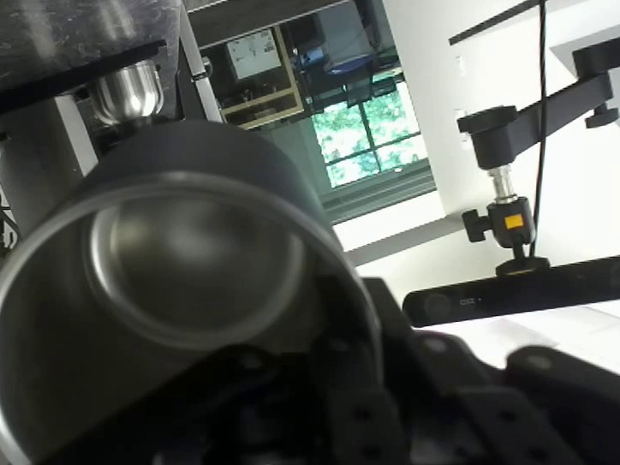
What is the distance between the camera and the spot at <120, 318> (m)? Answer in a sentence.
The camera is separated from the spot at <120, 318> by 0.204m.
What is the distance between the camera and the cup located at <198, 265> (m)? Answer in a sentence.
The camera is separated from the cup located at <198, 265> by 0.214m.
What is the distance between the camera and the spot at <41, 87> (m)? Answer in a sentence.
The camera is separated from the spot at <41, 87> by 1.307m.
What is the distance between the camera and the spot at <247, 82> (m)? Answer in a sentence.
The camera is separated from the spot at <247, 82> by 4.960m.
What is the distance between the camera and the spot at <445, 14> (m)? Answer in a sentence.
The camera is separated from the spot at <445, 14> by 4.165m.
